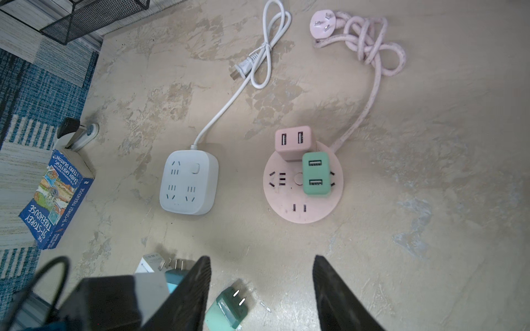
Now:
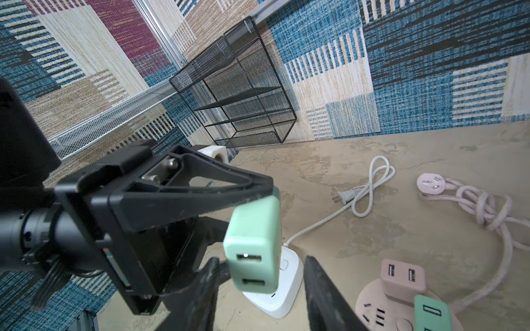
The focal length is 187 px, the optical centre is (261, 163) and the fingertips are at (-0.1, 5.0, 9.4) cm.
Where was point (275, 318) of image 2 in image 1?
[203, 214]
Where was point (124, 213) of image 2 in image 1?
out of view
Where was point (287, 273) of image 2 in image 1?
[200, 175]
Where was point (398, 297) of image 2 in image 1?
[293, 158]
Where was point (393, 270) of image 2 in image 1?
[285, 138]
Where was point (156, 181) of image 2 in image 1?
out of view
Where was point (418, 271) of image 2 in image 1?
[305, 131]
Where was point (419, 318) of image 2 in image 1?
[306, 173]
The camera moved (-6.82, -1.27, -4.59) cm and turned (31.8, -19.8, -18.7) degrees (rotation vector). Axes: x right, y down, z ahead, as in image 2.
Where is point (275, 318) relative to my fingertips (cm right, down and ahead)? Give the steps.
Same point in image 1: (203, 214)
Lens distortion: small
With the camera's turn undone = (203, 214) rotated by (-31.8, 19.8, 18.7) degrees = (225, 331)
Disparity in x = 225 - 275 = -50 px
Pixels from centre = 225 - 261 = -36 px
Depth = (focal length * move right - pixels from centre * move ahead) / disparity = (187 * (-6.82) - (-36) * (-4.59)) / (-50) = (-1275.34 - 165.24) / (-50) = -1440.58 / (-50) = 28.8 cm
Right of the camera: about 2.2 cm
Down from the camera: about 22.4 cm
Offset = (right, down, depth) - fingertips = (2.2, 22.4, 28.8) - (-0.1, 5.0, 9.4) = (2.3, 17.4, 19.4) cm
Would the fingertips close on that exact spot? no
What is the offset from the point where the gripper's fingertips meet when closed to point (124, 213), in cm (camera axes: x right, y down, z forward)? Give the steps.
Same point in image 1: out of view, so can't triangulate
Estimated depth: about 9.2 cm
Right of the camera: about -6.8 cm
Down from the camera: about 2.3 cm
Offset = (right, down, depth) - fingertips = (-6.8, 2.3, 9.2) - (-0.1, 5.0, 9.4) = (-6.7, -2.7, -0.2) cm
Would the fingertips close on that exact spot? no
